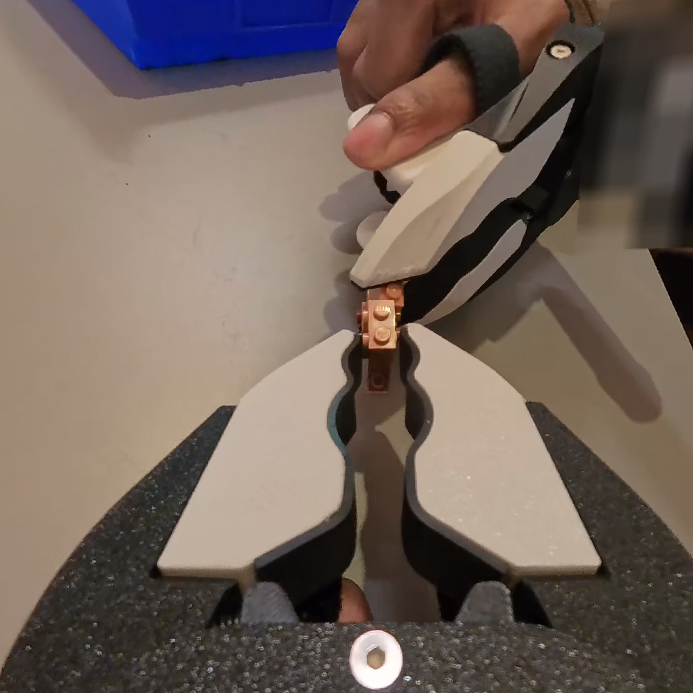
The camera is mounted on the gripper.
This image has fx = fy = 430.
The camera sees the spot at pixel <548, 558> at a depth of 2.4 inches.
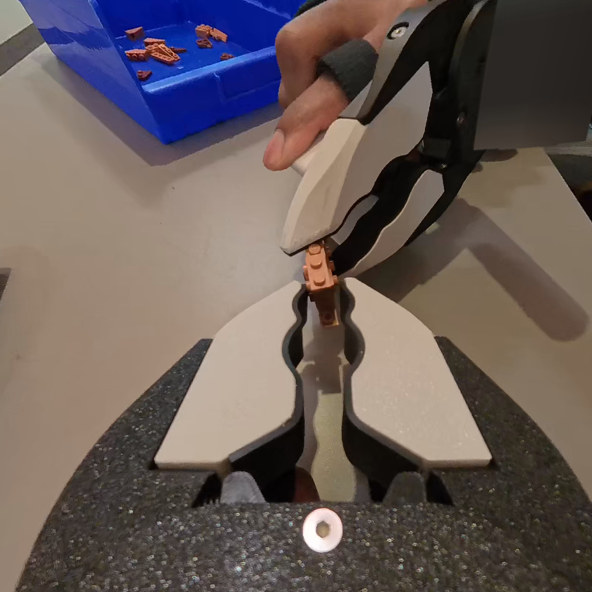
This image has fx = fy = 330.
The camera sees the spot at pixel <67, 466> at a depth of 6.2 inches.
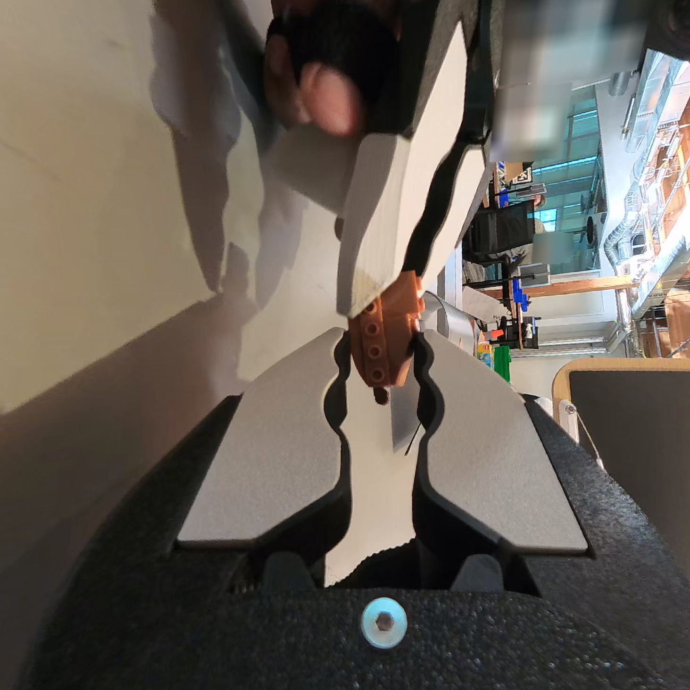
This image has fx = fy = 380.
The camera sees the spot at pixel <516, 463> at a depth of 2.9 inches.
